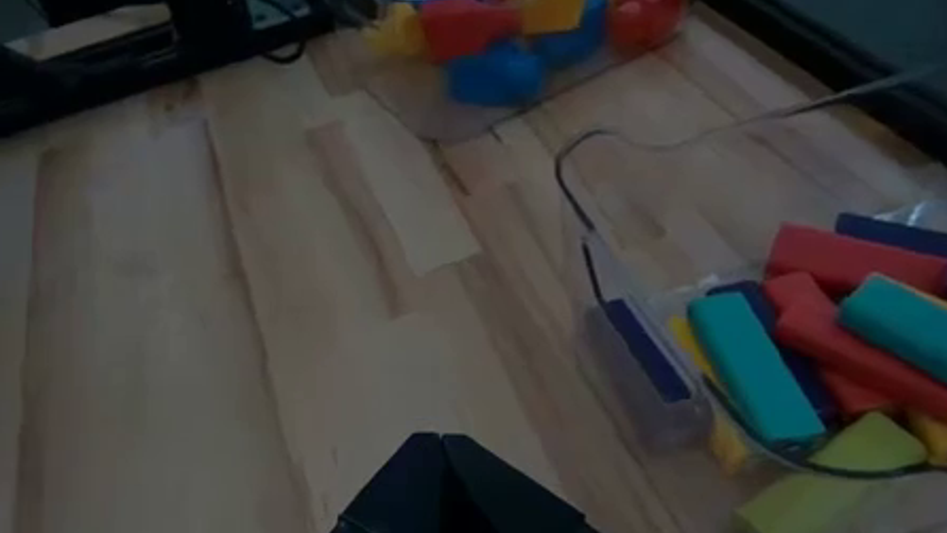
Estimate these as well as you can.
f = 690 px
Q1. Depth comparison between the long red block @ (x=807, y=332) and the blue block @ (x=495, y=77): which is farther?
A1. the blue block

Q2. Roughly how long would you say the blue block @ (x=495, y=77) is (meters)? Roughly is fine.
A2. 0.07 meters

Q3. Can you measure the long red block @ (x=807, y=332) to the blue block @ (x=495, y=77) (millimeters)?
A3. 273 millimeters

